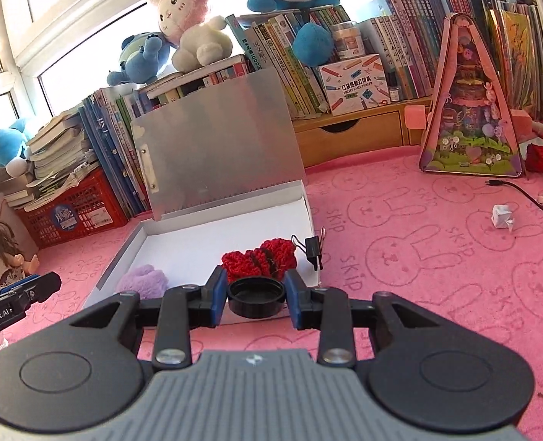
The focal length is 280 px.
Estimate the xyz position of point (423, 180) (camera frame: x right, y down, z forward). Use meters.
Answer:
(0.237, -0.060, 0.397)

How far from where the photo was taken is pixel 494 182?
0.324 metres

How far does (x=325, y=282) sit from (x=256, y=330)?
0.088 metres

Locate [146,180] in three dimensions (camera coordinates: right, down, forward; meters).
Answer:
(-0.254, -0.080, 0.537)

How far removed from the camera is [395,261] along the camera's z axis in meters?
0.285

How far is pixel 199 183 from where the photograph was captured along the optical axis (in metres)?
0.528

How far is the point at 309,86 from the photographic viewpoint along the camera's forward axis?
517 millimetres

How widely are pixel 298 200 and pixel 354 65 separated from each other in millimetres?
264

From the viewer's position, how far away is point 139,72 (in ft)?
1.610

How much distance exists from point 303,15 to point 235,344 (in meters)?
0.542

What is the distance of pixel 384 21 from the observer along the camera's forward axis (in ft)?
1.288

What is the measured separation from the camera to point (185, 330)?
0.069 meters

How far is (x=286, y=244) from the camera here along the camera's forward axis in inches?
11.60

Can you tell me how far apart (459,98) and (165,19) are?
1.936ft

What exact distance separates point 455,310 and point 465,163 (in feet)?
0.861

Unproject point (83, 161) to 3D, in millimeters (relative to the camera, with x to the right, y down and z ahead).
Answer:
(-389, -120, 491)

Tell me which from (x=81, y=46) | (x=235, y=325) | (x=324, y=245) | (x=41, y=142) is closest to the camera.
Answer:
(x=235, y=325)

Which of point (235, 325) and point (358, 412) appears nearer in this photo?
point (358, 412)

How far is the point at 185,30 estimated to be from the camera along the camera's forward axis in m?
0.485

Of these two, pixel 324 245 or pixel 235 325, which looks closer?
pixel 235 325

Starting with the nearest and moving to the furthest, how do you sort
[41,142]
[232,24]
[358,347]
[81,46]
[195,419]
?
[195,419], [358,347], [232,24], [41,142], [81,46]

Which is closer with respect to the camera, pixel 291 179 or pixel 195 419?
pixel 195 419

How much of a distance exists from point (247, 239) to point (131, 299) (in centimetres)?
31.4
